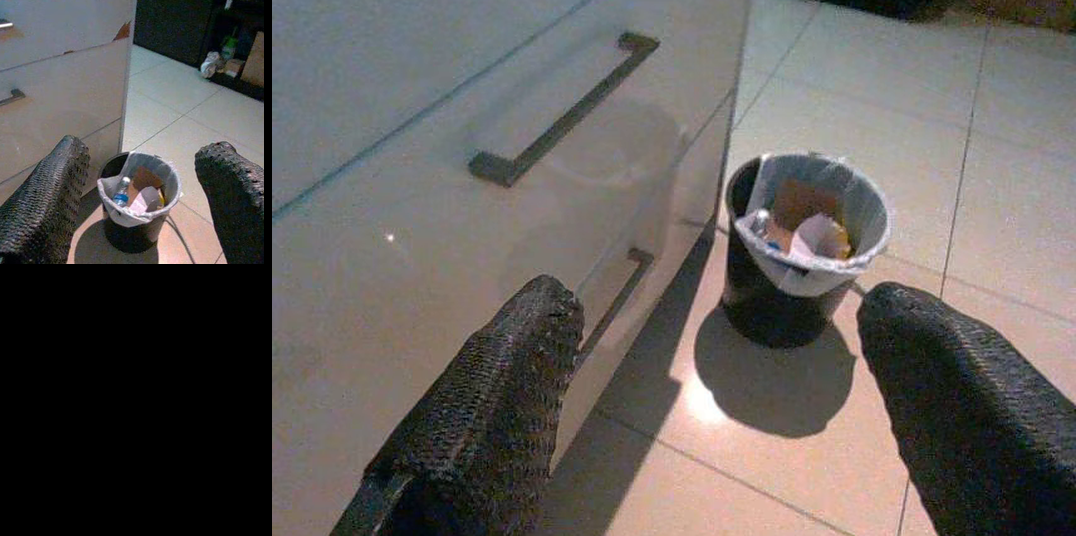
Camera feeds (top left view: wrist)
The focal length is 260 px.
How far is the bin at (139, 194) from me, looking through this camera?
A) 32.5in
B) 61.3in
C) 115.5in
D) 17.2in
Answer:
A) 32.5in
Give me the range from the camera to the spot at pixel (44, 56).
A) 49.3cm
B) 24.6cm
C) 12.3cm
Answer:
A) 49.3cm
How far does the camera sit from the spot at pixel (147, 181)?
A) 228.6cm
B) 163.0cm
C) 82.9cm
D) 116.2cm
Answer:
C) 82.9cm
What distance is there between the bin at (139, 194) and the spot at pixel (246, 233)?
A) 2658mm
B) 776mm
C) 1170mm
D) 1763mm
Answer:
B) 776mm
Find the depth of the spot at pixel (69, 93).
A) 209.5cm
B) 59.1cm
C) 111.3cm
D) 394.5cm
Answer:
B) 59.1cm
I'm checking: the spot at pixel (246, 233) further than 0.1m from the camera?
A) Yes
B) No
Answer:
B) No
